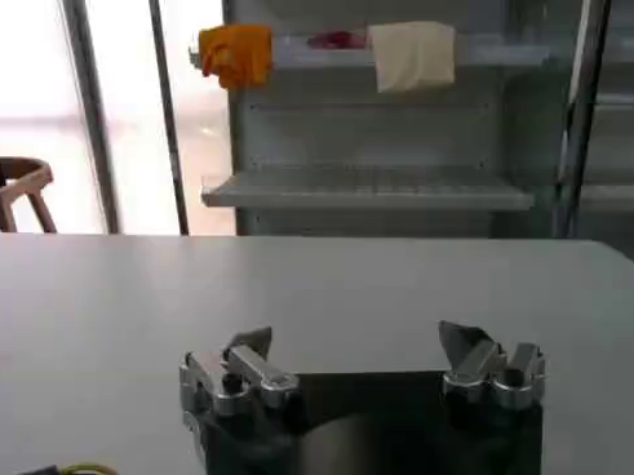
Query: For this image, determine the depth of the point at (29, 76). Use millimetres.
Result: 1878 mm
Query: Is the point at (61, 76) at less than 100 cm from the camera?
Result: No
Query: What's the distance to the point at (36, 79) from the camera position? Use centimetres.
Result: 187.7 cm
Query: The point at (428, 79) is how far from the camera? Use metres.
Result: 1.044 m
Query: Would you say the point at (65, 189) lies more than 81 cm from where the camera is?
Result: Yes
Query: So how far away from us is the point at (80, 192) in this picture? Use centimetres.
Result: 201.0 cm
